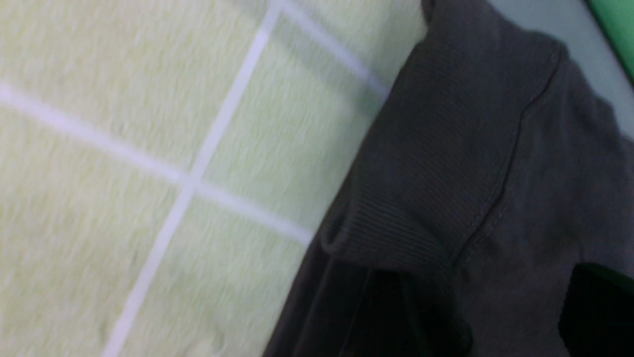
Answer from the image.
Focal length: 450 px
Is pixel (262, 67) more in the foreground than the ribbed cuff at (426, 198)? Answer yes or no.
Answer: yes
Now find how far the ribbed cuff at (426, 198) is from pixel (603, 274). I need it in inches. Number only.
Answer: 1.8
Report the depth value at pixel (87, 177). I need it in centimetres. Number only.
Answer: 7.5
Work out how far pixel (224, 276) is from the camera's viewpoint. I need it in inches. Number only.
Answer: 3.6
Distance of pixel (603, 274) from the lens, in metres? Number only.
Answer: 0.107
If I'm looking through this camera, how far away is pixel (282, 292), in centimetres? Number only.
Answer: 10.2
